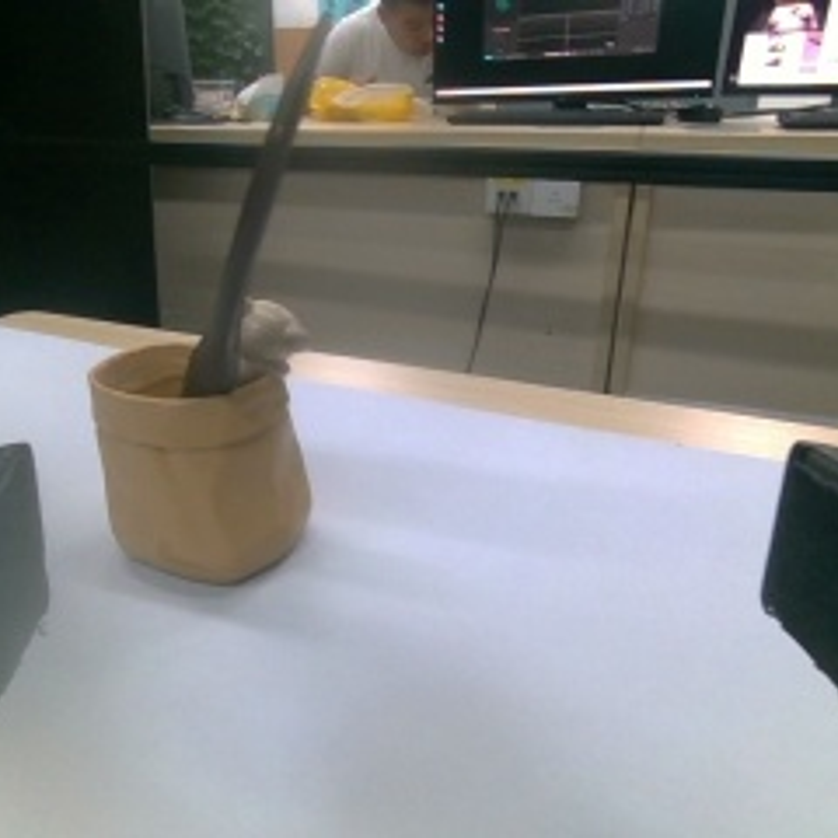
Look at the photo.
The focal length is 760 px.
The estimated depth of the cup at (204, 462) from the camera is 275 mm.
The true width of the cup at (204, 462) is 76 mm.
